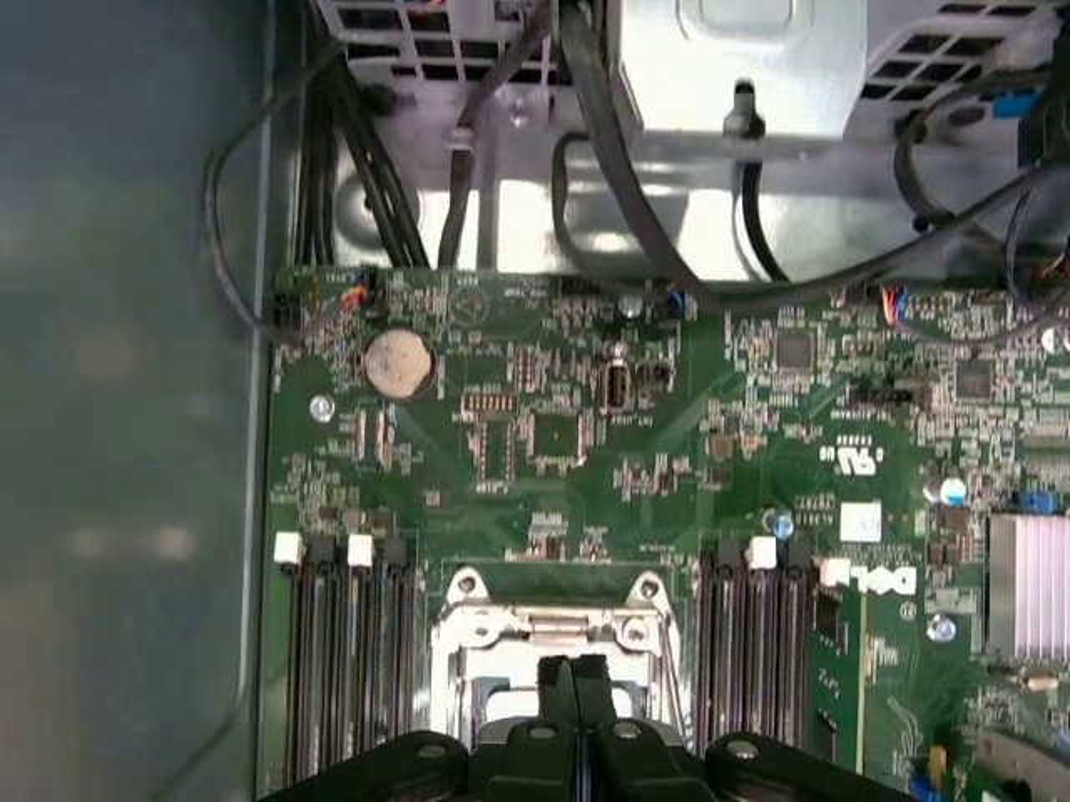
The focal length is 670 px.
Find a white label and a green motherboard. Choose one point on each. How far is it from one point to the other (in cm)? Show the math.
White label: pixel (860, 517), depth: about 20.8 cm
Green motherboard: pixel (826, 485), depth: about 20.8 cm
Difference across the image: about 1.5 cm
Depth difference = 20.8 - 20.8 = 0.0 cm
Straight-line distance = sqrt(difference across the image^2 + depth difference^2) = sqrt(1.5^2 + 0.0^2) = 1.5 cm
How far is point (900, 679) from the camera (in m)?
0.21
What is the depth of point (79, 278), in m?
0.12
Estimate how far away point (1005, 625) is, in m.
0.20
